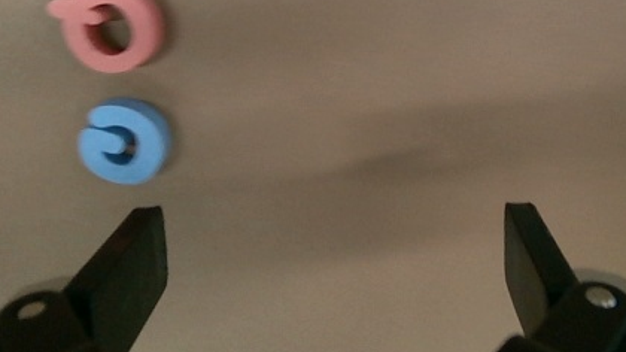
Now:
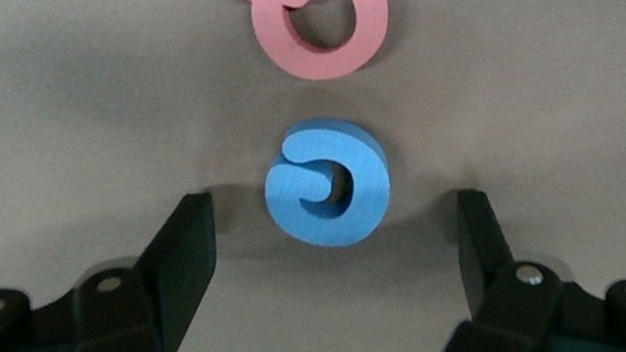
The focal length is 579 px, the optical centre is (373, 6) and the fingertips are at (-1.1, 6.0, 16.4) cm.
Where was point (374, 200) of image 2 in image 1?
[153, 153]
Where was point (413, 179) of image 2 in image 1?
[190, 138]
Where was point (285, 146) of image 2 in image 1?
[89, 117]
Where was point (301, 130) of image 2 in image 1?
[100, 106]
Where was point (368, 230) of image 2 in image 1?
[152, 173]
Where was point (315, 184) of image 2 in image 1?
[112, 141]
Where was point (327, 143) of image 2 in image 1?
[117, 115]
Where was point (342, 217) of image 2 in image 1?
[133, 164]
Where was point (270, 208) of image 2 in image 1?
[82, 158]
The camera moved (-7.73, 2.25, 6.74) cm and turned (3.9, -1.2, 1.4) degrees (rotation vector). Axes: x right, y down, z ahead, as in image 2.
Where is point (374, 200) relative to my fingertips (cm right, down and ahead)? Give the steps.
In image 1: (153, 153)
Lens distortion: small
With the camera's turn undone = (153, 153) rotated by (-3.9, 1.2, -1.4) degrees = (167, 200)
Shift in x = 167 - 374 = -207 px
Pixels from centre = 167 - 373 = -206 px
Depth = (focal length * move right - pixels from centre * move ahead) / shift = (579 * (-7.73) - (-206) * 6.74) / (-207) = (-4475.67 - (-1388.44)) / (-207) = -3087.23 / (-207) = 14.9 cm
Right of the camera = (x - centre x) * depth / focal length = (374 - 373) * 14.9 / 579 = 0.0 cm
Down from the camera = (y - centre y) * depth / focal length = (200 - 6) * 14.9 / 579 = 5.0 cm
From the fingertips = (right, down, depth) - fingertips = (0.0, 5.0, 14.9) - (-1.1, 6.0, 16.4) = (1.1, -1.0, -1.5) cm
Is that point where the fingertips would close? maybe
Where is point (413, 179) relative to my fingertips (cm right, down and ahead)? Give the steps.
In image 1: (190, 138)
Lens distortion: small
With the camera's turn undone = (190, 138) rotated by (-3.9, 1.2, -1.4) degrees = (204, 184)
Shift in x = 204 - 413 = -209 px
Pixels from centre = 204 - 373 = -169 px
Depth = (focal length * move right - pixels from centre * move ahead) / shift = (579 * (-7.73) - (-169) * 6.74) / (-209) = (-4475.67 - (-1139.06)) / (-209) = -3336.61 / (-209) = 16.0 cm
Right of the camera = (x - centre x) * depth / focal length = (413 - 373) * 16.0 / 579 = 1.1 cm
Down from the camera = (y - centre y) * depth / focal length = (179 - 6) * 16.0 / 579 = 4.8 cm
From the fingertips = (right, down, depth) - fingertips = (1.1, 4.8, 16.0) - (-1.1, 6.0, 16.4) = (2.2, -1.2, -0.4) cm
Is that point where the fingertips would close? maybe
